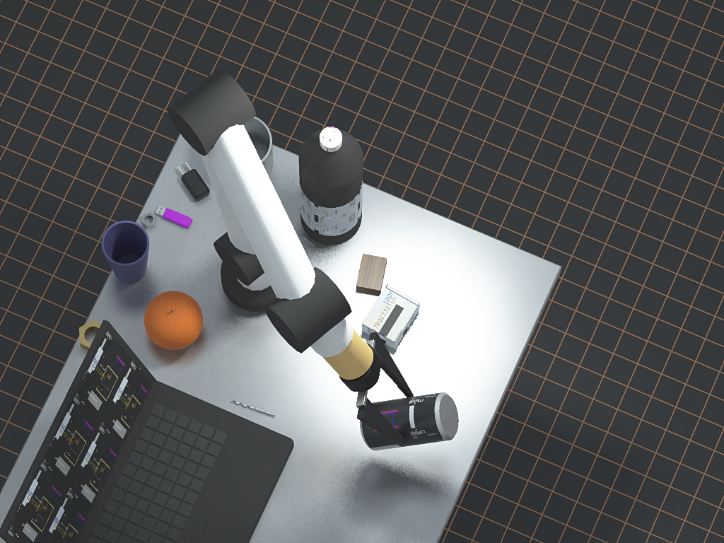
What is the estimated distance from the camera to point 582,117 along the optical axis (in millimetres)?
5370

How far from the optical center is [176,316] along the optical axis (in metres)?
4.49

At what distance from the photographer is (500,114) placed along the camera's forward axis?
17.620ft

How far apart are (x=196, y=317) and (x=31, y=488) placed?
37.4cm

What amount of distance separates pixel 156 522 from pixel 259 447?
0.18 metres

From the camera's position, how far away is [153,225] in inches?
181.22

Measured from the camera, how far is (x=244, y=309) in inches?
179.70

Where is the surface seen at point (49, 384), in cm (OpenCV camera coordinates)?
(-50.6, 18.2, 521.2)

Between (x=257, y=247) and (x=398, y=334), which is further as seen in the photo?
(x=398, y=334)

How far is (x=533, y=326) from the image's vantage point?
4.57 m

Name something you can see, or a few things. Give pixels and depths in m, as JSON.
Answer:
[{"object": "cup", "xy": [126, 250], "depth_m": 4.581}, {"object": "charger", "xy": [194, 184], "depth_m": 4.613}]

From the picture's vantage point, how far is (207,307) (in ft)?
15.00

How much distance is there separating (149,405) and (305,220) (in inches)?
13.46

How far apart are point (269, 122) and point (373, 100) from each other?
0.586ft

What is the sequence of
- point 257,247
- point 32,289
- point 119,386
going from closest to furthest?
point 257,247, point 119,386, point 32,289

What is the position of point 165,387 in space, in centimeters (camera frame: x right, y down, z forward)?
(-27.6, 16.3, 452.0)

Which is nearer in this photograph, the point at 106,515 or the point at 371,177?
the point at 106,515

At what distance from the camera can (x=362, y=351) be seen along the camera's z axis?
13.925ft
